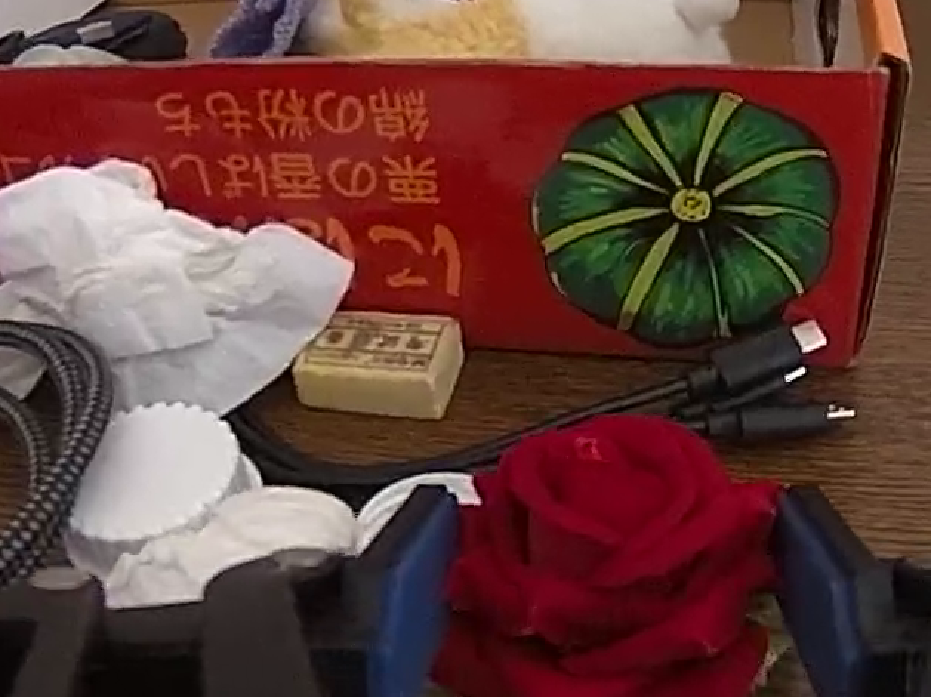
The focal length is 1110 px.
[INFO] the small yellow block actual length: 34 mm
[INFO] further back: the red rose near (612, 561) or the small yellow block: the small yellow block
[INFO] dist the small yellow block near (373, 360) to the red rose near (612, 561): 104 mm
